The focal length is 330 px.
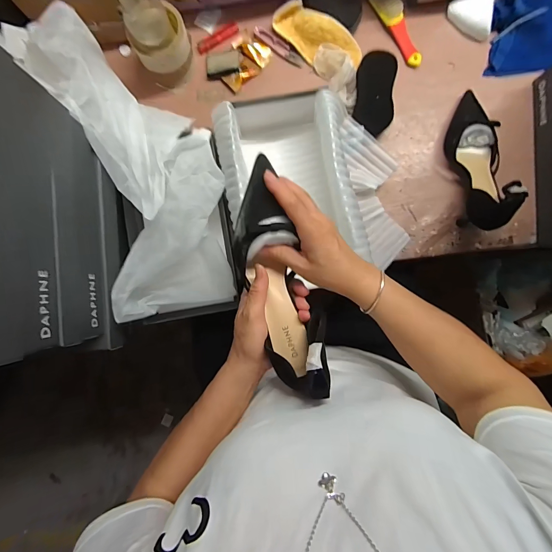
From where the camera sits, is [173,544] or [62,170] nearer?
[173,544]

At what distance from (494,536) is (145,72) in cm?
73.8

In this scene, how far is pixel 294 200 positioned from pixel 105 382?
1.12 m

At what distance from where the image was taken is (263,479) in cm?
25.8

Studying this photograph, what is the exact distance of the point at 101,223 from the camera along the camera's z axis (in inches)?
18.88

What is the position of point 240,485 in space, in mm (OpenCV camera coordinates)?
(-28, 164, 257)

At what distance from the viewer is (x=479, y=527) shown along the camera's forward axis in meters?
0.20

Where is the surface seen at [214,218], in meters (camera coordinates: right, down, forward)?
(-0.103, -0.096, 0.546)

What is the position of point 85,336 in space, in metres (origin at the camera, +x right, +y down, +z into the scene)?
(-0.245, 0.078, 0.422)

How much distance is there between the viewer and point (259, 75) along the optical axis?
57.5cm

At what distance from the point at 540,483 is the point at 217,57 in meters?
0.68

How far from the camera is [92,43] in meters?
0.50

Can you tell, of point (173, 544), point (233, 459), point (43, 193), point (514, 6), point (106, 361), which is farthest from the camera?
point (106, 361)

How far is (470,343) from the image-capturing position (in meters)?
0.35

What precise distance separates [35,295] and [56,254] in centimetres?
6.0

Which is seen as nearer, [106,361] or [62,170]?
[62,170]

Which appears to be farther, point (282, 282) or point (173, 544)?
point (282, 282)

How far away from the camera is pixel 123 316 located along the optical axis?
46.8 centimetres

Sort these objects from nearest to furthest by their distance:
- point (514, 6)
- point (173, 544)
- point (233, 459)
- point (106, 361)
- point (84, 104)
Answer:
point (173, 544)
point (233, 459)
point (84, 104)
point (514, 6)
point (106, 361)

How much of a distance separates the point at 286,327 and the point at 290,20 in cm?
52.5

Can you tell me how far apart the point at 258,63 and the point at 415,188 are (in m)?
0.35

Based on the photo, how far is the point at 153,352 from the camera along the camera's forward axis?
111.4 cm

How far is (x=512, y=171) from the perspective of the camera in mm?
572
